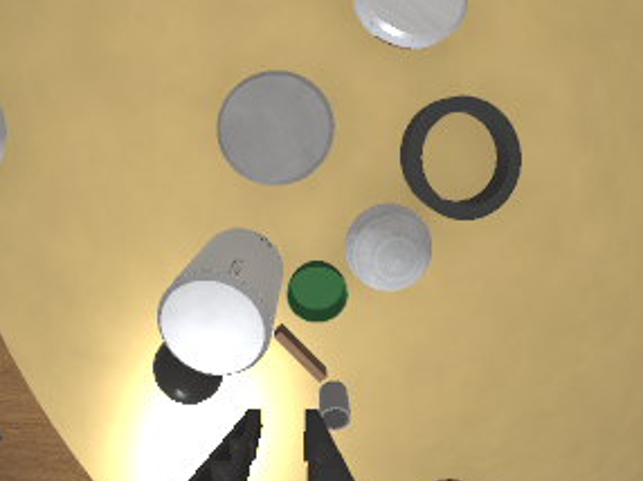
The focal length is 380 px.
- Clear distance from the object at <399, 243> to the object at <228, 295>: 5.3 cm
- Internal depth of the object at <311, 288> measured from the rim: 2.0 cm
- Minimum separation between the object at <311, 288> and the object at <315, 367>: 2.4 cm
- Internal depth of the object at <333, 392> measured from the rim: 3.5 cm
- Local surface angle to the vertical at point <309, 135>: 90°
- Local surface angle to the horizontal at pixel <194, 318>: 0°
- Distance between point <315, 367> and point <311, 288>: 7.5 cm
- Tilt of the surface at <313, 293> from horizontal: 1°
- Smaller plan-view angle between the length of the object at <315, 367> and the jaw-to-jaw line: 51°
